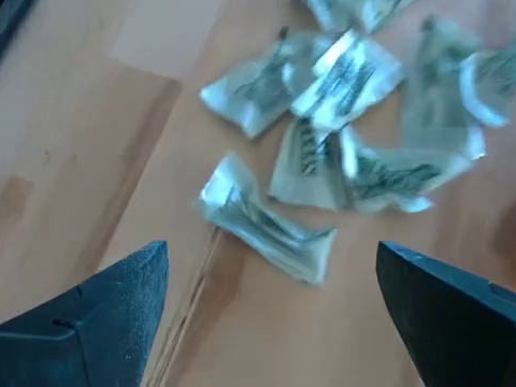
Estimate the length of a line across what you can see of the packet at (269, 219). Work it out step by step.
Physical size ≈ 5.6 cm
Endpoints: (210, 179), (327, 258)
Apparent size = √((327 - 210)² + (258 - 179)²) = 141 px
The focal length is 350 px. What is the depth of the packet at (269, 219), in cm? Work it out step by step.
Distance = focal length × physical size / apparent size = 350 × 5.6 / 141 = 13.9 cm
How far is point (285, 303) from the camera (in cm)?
13.8
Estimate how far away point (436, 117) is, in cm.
14.8
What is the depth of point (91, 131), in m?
0.16
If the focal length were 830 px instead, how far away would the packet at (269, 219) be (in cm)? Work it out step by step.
Distance = focal length × physical size / apparent size = 830 × 5.6 / 141 = 33.0 cm
